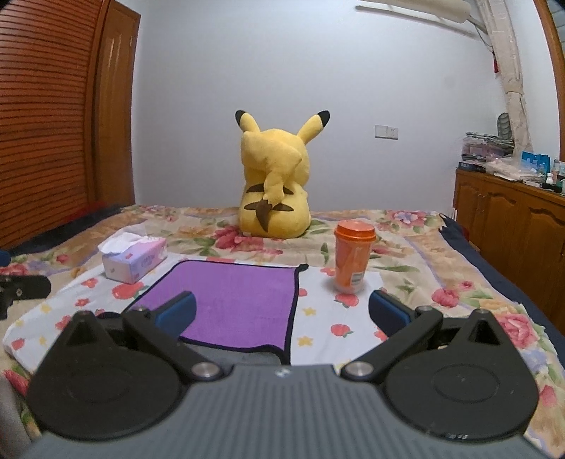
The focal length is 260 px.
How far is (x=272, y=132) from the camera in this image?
814 mm

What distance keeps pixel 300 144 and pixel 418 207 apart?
133.7 cm

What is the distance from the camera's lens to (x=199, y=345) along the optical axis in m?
0.334

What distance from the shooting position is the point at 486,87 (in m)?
1.361

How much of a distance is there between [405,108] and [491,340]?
1921 mm

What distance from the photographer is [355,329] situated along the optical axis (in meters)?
0.394

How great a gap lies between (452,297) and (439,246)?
1.108ft

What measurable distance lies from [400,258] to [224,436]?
744 millimetres

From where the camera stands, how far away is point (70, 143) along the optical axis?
73.5cm

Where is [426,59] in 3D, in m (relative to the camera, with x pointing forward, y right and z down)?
(1.407, 1.051, -1.271)

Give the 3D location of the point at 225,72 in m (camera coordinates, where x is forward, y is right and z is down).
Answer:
(1.604, -0.427, -1.154)

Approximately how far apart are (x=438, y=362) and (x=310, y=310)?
1.357 feet

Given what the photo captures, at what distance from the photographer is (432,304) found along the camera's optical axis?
18.10 inches

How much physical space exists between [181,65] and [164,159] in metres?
0.761

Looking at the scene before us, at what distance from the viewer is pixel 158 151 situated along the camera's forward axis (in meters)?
1.835

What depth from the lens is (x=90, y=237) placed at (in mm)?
699

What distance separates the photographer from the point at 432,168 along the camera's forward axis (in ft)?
5.462

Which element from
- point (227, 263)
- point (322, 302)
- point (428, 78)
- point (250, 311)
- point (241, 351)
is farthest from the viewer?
point (428, 78)

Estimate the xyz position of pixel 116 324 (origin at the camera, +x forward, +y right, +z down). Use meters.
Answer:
(0.077, -0.061, 0.034)

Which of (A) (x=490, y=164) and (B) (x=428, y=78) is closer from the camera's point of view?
(A) (x=490, y=164)

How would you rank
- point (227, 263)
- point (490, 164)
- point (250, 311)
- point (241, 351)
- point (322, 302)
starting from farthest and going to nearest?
point (490, 164) → point (227, 263) → point (322, 302) → point (250, 311) → point (241, 351)

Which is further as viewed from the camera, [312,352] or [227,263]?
[227,263]
